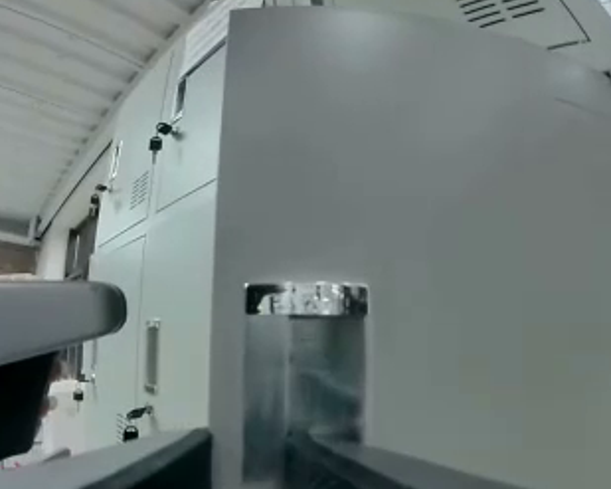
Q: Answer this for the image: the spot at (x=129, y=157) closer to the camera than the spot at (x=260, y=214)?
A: No
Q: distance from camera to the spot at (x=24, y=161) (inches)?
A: 85.6 inches
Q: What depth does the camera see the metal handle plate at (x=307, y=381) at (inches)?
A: 4.0 inches
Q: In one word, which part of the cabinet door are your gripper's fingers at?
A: Handle
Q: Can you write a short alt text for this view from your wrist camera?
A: A close-up of a grey metal cabinet door with a shiny recessed handle, with more cabinets and hanging keys to the left.
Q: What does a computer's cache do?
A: It keeps frequently used data close at hand so that it can be fetched more quickly.
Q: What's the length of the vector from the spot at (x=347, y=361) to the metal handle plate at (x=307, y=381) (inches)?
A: 0.6 inches
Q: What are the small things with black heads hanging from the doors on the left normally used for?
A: They are keys, normally used for locking and unlocking the doors.
